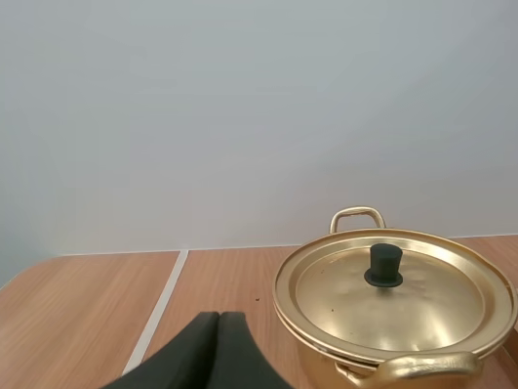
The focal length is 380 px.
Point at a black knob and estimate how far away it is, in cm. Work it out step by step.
Location: (382, 265)
Edges: (383, 243), (383, 287)
Size in the image = 287 − 243 = 44 px
Actual size ≈ 3.1 cm
Depth = focal length × actual size ÷ size in the image = 380 × 3.1 ÷ 44 = 26.8 cm
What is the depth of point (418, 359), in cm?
18.8
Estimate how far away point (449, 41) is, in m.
0.39
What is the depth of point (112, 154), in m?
0.46
